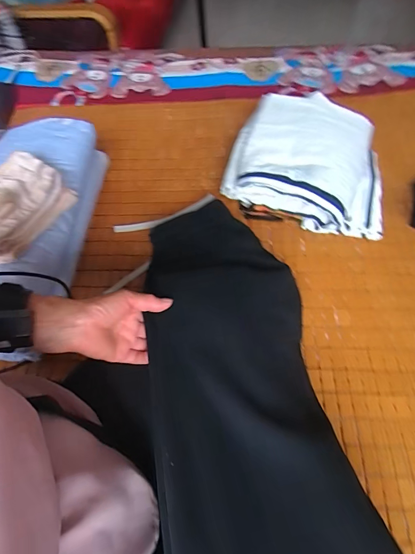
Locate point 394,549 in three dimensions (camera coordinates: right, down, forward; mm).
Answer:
(169, 246, 300)

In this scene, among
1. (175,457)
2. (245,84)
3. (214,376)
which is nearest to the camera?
(175,457)

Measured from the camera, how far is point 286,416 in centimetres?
35.9

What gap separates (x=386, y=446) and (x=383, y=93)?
2.686 feet

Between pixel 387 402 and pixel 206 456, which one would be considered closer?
pixel 206 456

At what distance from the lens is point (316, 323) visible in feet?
1.824

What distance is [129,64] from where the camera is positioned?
3.341 ft

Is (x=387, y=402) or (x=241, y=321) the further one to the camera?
(x=387, y=402)

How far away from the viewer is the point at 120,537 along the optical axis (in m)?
0.277

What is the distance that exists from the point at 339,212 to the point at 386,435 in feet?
1.173

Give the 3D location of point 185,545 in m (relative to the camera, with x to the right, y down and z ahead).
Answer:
(-0.018, 0.223, 0.277)

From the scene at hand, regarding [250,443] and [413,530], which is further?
[413,530]

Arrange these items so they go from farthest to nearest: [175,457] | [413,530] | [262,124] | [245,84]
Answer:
1. [245,84]
2. [262,124]
3. [413,530]
4. [175,457]

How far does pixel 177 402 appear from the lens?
0.341 meters

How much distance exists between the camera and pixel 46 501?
0.211m

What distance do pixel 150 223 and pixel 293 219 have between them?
289 mm

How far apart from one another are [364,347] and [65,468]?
0.455m

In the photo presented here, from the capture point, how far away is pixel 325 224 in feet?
2.027

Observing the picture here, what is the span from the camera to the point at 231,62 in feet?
3.219

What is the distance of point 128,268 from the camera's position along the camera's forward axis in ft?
2.100

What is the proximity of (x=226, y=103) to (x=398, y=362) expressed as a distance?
0.732 meters

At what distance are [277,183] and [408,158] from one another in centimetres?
36.9

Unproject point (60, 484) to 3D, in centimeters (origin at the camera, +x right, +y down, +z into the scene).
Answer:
(-10.9, 15.3, 24.6)
